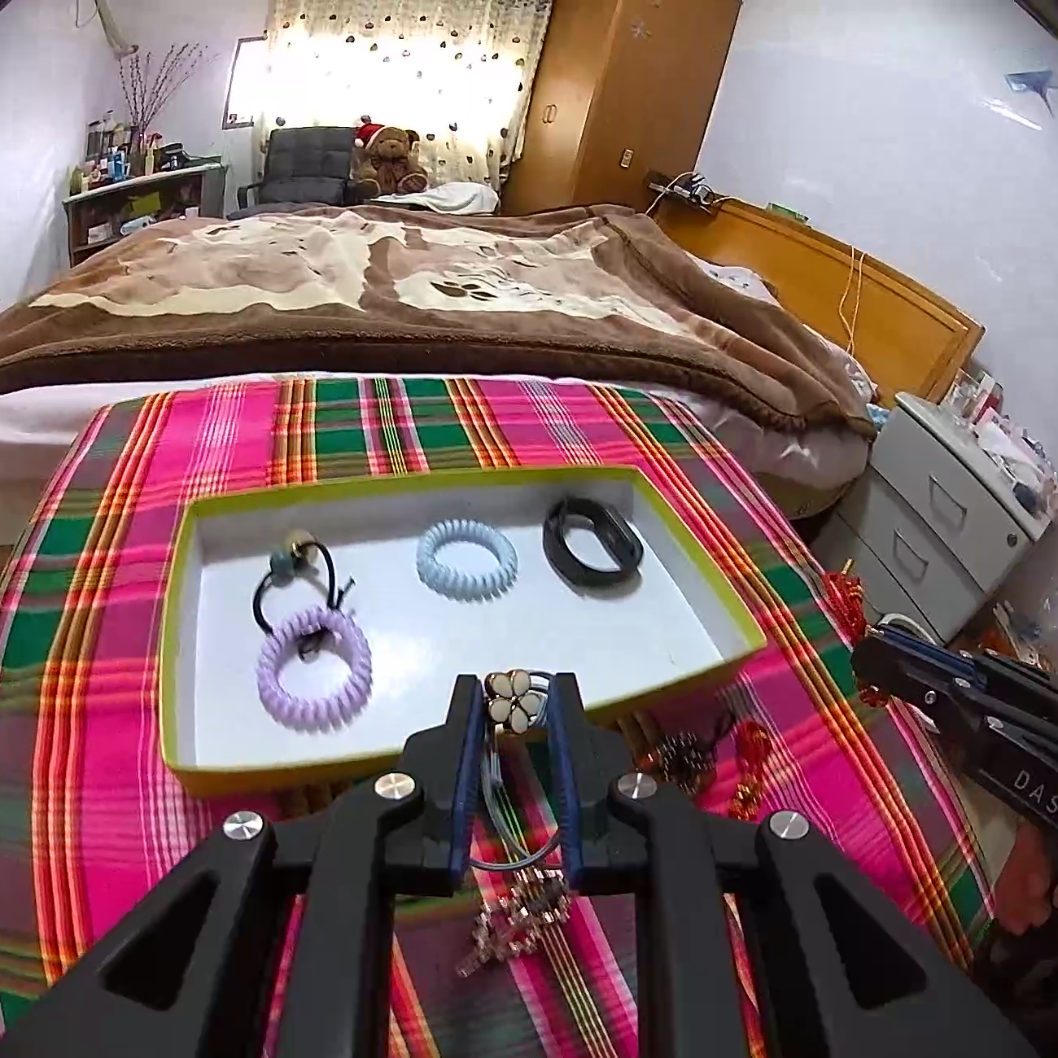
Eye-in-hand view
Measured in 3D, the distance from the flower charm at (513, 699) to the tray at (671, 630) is 178 mm.
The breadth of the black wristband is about 59 mm.
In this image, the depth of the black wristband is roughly 306 mm.
